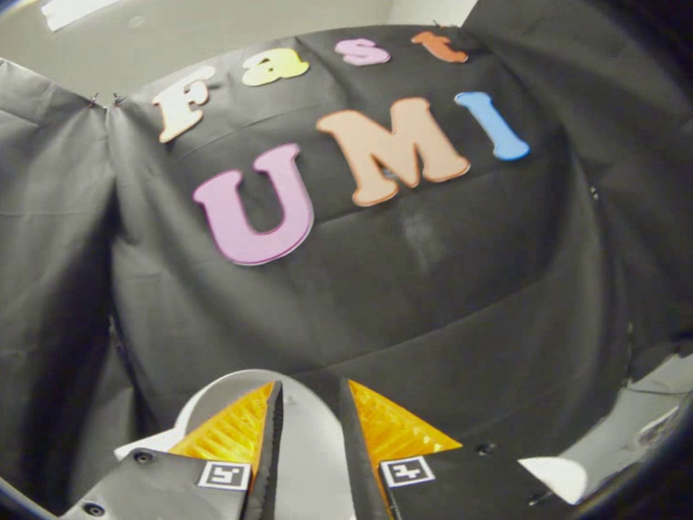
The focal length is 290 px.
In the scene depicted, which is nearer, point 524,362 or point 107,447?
point 107,447

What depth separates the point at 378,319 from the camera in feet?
2.06

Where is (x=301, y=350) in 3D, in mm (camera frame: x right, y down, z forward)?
(-97, 230, 619)

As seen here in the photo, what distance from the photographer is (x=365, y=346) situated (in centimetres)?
62.0

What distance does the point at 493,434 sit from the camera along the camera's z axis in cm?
56.3

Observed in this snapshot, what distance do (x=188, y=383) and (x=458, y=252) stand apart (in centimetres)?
73.8

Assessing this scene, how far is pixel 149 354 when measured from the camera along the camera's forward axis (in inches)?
22.86

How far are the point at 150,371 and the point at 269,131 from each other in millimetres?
763

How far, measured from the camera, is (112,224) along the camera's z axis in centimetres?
63.1

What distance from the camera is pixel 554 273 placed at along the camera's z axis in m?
0.64

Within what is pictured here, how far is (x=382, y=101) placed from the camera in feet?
2.23

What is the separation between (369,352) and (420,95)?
2.558ft

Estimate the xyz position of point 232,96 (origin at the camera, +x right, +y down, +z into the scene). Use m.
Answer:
(-0.310, -0.546, 0.678)

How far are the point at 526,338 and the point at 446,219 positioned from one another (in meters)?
0.40

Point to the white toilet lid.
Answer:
(310, 464)

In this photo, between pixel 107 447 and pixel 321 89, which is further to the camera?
pixel 321 89

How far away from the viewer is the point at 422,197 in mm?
652
